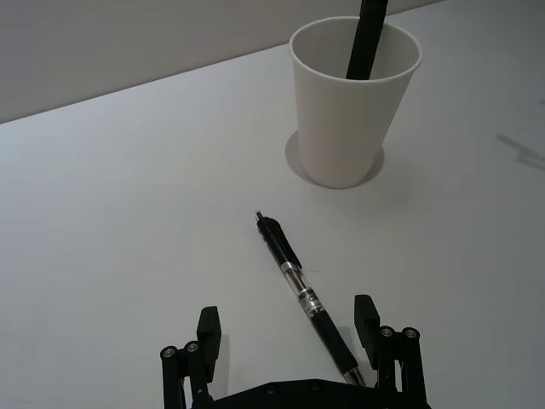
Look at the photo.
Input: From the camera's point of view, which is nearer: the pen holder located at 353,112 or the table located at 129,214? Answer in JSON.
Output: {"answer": "pen holder"}
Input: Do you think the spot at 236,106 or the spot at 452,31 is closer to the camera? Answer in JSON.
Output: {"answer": "spot at 236,106"}
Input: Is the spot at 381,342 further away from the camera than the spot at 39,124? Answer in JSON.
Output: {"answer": false}
